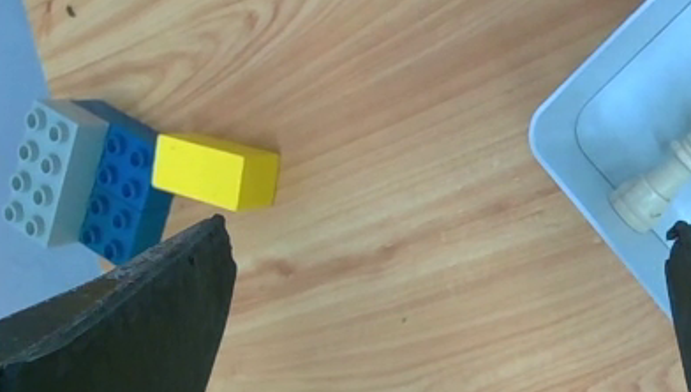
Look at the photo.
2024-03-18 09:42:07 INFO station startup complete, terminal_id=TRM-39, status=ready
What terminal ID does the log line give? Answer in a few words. TRM-39
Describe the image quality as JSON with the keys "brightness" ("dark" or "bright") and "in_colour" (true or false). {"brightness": "bright", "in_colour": true}
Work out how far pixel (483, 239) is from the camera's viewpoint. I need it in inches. approximately 12.0 inches
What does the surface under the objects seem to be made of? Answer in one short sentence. It seems to be made of wood or a wood-look laminate.
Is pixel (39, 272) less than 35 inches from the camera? yes
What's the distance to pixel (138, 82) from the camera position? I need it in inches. approximately 15.6 inches
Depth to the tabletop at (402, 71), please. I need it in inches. approximately 12.5 inches
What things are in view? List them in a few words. Studded toy bricks, yellow block, tray, pale turned piece, dark gripper fingers
